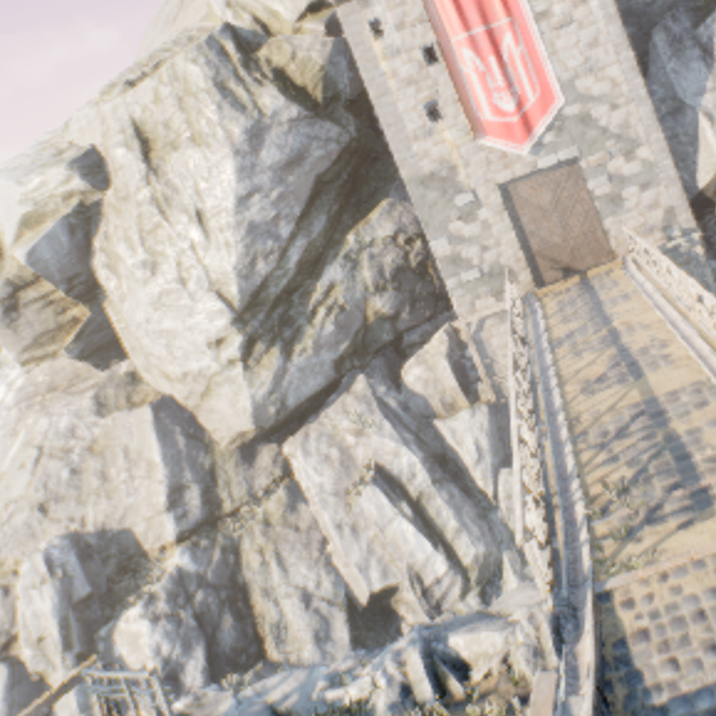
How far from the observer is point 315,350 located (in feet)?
96.9

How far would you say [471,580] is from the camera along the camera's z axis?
2741 centimetres

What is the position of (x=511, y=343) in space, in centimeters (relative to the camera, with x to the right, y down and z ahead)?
(355, -40, 1811)

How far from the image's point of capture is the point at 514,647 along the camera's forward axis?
1022cm

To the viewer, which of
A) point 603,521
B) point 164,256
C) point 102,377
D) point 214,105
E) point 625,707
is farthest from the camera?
point 102,377

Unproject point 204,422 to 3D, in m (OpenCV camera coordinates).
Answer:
(-5.47, 2.05, 31.89)

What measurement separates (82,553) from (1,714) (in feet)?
15.7

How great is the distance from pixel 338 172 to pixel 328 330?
5.83 metres

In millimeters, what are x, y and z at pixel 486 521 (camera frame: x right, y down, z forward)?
(4460, 5223, 27746)

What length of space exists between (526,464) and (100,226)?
25.0 meters

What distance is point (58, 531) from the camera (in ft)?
105

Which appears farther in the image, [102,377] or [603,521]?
[102,377]

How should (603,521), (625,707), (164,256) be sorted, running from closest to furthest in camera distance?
(625,707), (603,521), (164,256)

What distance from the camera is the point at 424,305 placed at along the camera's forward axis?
30.0 metres

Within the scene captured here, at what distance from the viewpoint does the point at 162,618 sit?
28.9 meters

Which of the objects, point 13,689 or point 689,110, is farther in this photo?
point 13,689

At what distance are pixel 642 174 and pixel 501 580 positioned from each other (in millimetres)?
14372

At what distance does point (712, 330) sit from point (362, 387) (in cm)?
1553

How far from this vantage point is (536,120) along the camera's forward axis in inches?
1015

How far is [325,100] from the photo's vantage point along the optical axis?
2885cm

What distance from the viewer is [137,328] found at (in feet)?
104

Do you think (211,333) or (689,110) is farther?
(211,333)

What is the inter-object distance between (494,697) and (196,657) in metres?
20.0
